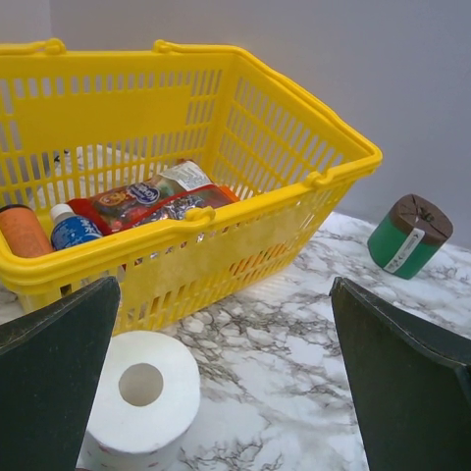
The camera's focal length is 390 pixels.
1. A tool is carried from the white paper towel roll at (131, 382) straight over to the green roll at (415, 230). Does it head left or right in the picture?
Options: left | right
right
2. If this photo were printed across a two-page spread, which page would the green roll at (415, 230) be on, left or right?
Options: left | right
right
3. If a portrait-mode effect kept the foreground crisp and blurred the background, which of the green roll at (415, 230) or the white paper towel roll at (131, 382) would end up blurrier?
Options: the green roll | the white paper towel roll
the green roll
